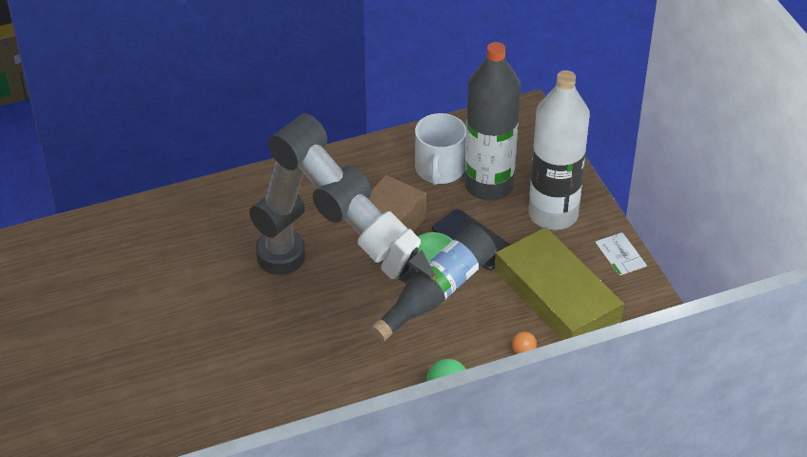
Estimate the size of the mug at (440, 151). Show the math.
Physical span: about 12.5 cm
Edge pixels: (440, 113), (440, 183)
Span in pixels = 183 - 113 = 70 px
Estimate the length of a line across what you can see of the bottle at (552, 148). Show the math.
Physical span: about 8.5 cm
Edge pixels: (533, 147), (584, 152)
Span in pixels = sqrt((584 - 533)^2 + (152 - 147)^2) = 51 px
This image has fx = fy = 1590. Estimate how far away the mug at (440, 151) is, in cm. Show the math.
Distance from the camera = focal length * physical span / span in pixels = 1590 * 12.5 / 70 = 283.9 cm
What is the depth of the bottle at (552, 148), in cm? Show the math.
Distance from the camera = focal length * physical span / span in pixels = 1590 * 8.5 / 51 = 265.0 cm
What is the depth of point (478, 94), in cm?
264.2
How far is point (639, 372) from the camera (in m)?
2.050
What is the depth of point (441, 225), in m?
2.750
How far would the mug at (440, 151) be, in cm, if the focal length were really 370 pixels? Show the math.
Distance from the camera = focal length * physical span / span in pixels = 370 * 12.5 / 70 = 66.1 cm
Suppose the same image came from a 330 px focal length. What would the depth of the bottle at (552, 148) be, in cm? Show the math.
Distance from the camera = focal length * physical span / span in pixels = 330 * 8.5 / 51 = 55.0 cm
